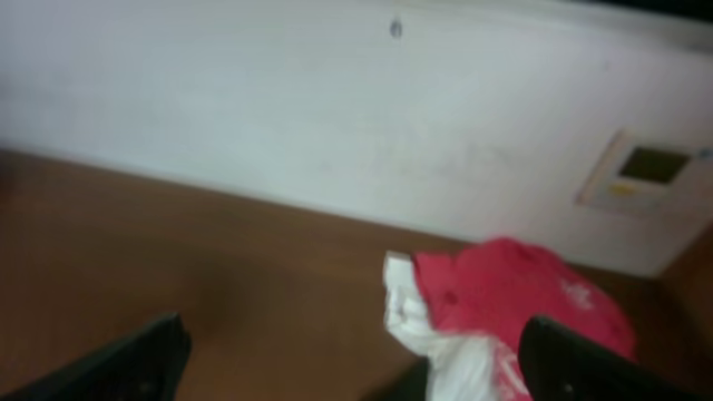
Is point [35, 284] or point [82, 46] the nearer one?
point [35, 284]

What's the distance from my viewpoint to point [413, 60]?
499 millimeters

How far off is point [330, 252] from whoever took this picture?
602 millimeters

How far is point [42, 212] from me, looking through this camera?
580 millimeters

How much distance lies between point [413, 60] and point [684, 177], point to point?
443 millimeters

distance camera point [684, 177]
535 millimeters

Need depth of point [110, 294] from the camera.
483 millimeters

